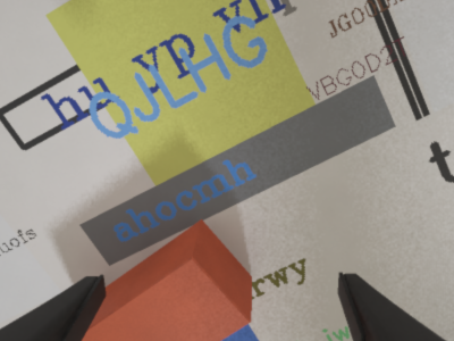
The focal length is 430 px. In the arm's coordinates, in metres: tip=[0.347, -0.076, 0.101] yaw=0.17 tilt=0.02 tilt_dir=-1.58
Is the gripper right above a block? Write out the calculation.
Block: pixel (164, 315)
Spot straight below the gripper: (231, 200)
Error right in the image ≈ -0.026 m
Error up in the image ≈ -0.036 m
Image right, in the arm's axes = (cos(yaw), sin(yaw)) = (cos(0.17), sin(0.17)) = (0.986, 0.169)
Image up, in the arm's axes = (-sin(yaw), cos(yaw)) = (-0.169, 0.986)
Move = error right × image right + error up × image up = -0.026 × (0.986, 0.169) + (-0.036) × (-0.169, 0.986) = (-0.020, -0.040) m
New position = tip + move = (0.347, -0.076) + (-0.020, -0.040) = (0.327, -0.116) m
Length of the move = √((-0.020)² + (-0.040)²) = 0.045 m
Lined up (within 0.02 m)? 0.045 ≥ 0.02, so no
